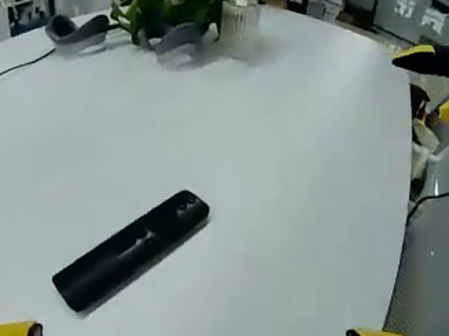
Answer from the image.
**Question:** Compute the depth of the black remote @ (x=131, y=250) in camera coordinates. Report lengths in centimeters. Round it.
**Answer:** Around 23 centimeters.

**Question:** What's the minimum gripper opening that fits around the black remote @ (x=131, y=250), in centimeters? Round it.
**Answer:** Maybe 4 centimeters.

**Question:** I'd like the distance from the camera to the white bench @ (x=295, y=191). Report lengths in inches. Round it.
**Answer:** Its depth is about 12 inches.

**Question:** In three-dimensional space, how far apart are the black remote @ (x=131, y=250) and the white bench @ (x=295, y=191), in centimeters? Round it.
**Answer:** Best guess: 19 centimeters.

